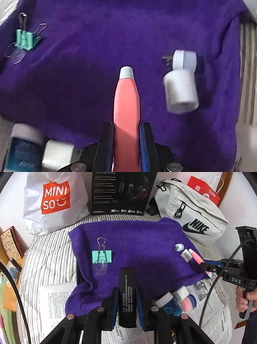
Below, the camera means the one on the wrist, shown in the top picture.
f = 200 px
**Question:** 0.06 meters of clearance, enough for the white cap at (x=181, y=92)? Write 1 for yes and 0 for no.
**Answer:** 1

**Question:** Roughly how long would you say the white cap at (x=181, y=92) is (meters)? Reply in plain English.
**Answer:** The span of the white cap at (x=181, y=92) along its longest direction is 0.039 meters.

**Question:** distance from camera to the pale cap at (x=126, y=73) (meters)? Reply in plain English.
**Answer:** Seen from the camera, the pale cap at (x=126, y=73) lies at a depth of 0.139 meters.

**Question:** Straight-line distance, the white cap at (x=181, y=92) to the pale cap at (x=126, y=73) (meters)? Reply in plain English.
**Answer:** The distance from the white cap at (x=181, y=92) to the pale cap at (x=126, y=73) is 0.057 meters.

